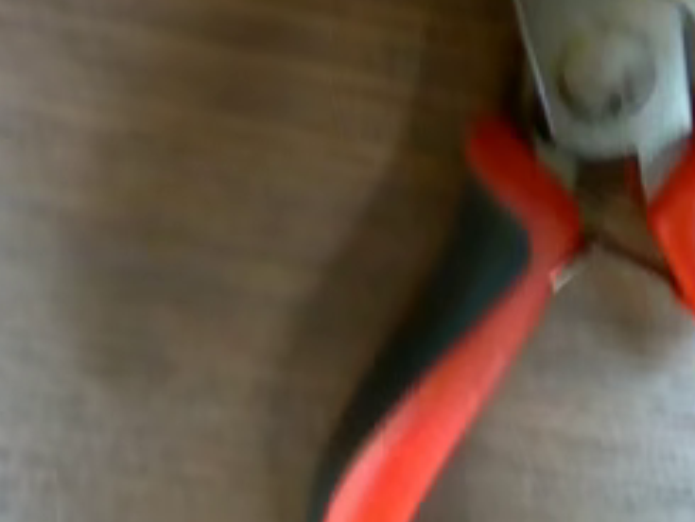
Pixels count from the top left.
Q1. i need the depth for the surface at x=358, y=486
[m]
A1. 0.102 m

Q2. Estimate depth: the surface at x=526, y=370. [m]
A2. 0.107 m

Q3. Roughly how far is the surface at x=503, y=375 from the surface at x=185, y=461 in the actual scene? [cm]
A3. 4.2 cm

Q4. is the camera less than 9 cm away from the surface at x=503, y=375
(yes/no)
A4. no

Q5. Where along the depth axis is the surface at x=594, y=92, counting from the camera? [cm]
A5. 7.9 cm

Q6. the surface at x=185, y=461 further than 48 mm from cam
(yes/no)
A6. yes

